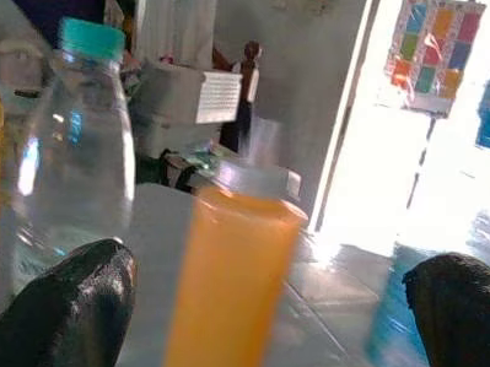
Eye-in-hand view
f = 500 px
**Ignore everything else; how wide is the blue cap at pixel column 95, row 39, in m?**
0.017

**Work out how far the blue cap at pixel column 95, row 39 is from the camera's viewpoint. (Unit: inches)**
10.3

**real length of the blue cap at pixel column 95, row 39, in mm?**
34

